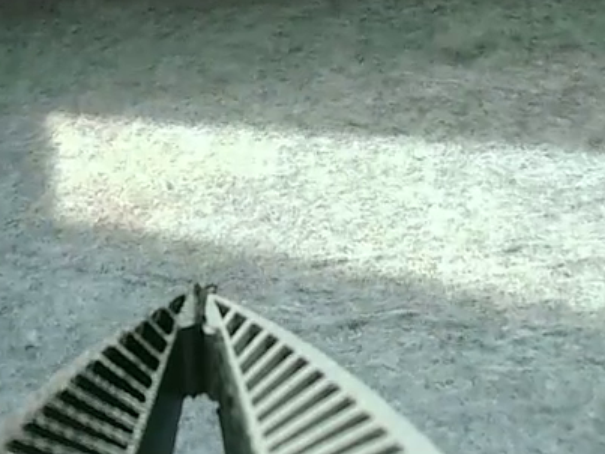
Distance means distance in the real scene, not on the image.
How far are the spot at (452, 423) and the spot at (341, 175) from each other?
around 10.6 cm
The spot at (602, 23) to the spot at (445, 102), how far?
around 8.5 cm
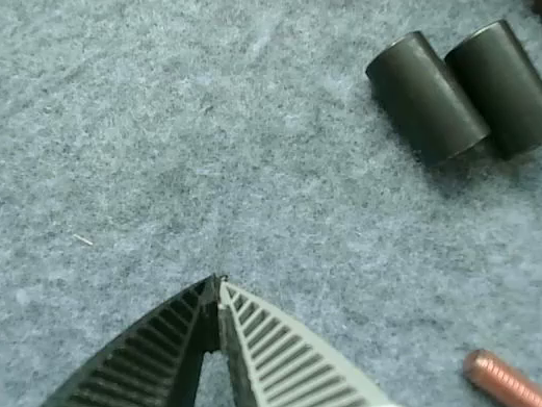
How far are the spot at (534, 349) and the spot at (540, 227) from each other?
around 3.4 cm
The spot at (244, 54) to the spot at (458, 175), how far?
around 7.3 cm
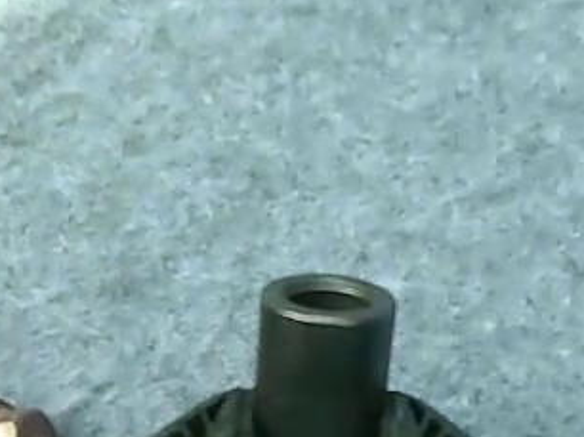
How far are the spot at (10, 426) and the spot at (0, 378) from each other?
around 1.8 cm
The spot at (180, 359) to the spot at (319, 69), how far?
around 5.9 cm
